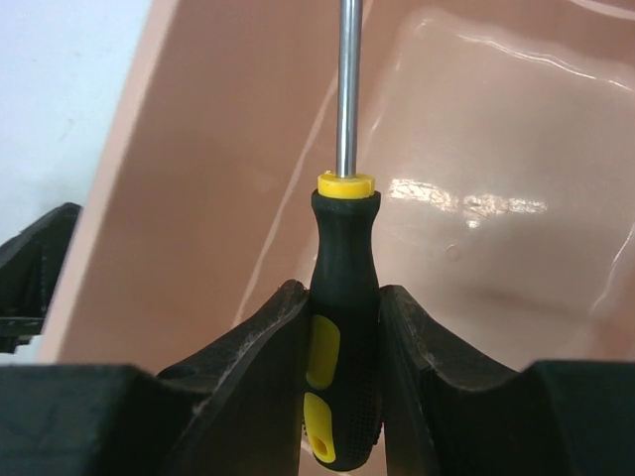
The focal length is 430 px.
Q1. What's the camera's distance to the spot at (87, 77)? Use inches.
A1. 14.5 inches

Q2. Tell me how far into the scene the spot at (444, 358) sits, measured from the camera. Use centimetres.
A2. 7.9 centimetres

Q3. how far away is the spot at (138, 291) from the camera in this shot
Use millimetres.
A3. 181 millimetres

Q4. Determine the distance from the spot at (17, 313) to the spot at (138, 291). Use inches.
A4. 5.6 inches

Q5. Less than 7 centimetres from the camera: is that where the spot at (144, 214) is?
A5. no

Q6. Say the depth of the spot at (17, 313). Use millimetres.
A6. 272 millimetres

